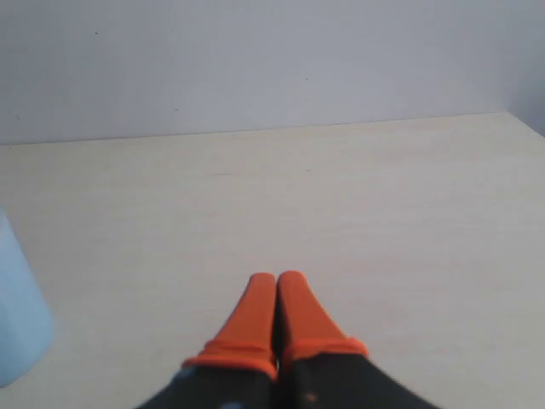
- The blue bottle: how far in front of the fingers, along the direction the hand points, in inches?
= 6.7
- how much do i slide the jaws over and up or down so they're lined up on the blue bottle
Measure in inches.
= left by 7.4, down by 5.2
